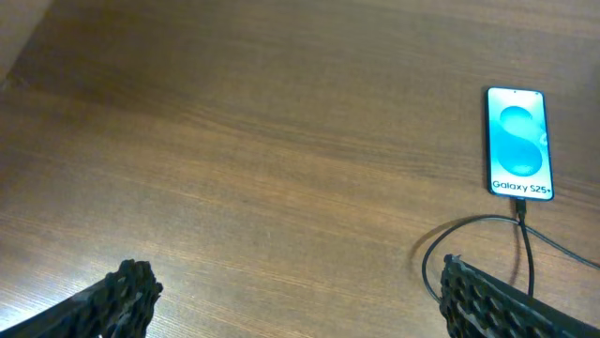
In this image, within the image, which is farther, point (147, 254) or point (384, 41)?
point (384, 41)

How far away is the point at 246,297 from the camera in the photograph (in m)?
0.364

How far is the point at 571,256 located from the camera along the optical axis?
0.362 m

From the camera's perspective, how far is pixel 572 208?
37.9cm

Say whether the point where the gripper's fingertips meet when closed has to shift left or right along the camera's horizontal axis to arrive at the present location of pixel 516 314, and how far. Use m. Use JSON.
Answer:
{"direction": "right", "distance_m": 0.050}

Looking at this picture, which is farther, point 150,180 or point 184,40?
point 184,40

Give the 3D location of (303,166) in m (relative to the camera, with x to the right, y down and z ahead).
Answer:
(0.003, -0.004, 0.411)

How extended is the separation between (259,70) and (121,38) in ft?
0.786

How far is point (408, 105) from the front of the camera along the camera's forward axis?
432 mm

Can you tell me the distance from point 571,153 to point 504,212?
0.129 m

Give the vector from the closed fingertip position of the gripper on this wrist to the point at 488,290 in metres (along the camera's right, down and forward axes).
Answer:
(0.049, -0.003, -0.018)

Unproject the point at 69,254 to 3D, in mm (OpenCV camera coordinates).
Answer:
(-297, 110, 387)

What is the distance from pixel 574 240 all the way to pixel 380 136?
26.6 centimetres

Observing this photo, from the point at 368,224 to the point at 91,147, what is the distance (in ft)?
1.319

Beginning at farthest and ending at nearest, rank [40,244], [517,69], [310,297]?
[517,69], [40,244], [310,297]

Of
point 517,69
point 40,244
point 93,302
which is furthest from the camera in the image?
point 517,69

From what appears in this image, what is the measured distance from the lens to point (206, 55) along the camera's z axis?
47.3cm

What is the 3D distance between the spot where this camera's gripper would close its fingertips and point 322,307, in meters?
0.293

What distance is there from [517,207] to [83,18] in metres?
0.718

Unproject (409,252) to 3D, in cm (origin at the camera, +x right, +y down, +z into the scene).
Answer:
(13.3, 10.1, 37.2)

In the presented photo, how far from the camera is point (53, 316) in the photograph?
62mm

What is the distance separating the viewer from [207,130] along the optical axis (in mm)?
433

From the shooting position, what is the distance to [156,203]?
40.4cm

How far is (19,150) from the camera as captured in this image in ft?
1.430

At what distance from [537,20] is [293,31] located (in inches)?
14.94

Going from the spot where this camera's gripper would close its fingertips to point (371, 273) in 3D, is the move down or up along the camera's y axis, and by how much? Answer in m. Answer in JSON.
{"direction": "down", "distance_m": 0.092}

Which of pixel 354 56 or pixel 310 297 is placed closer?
pixel 310 297
